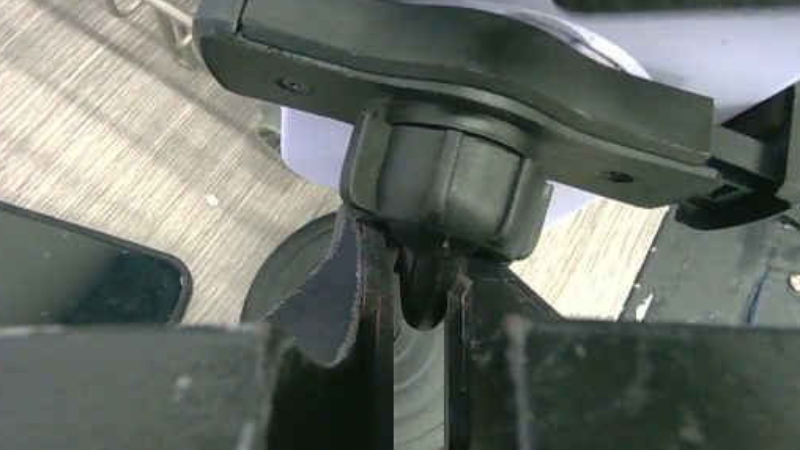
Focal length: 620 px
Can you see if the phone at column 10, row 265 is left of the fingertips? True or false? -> True.
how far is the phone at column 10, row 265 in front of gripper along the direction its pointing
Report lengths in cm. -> About 4.0 centimetres.
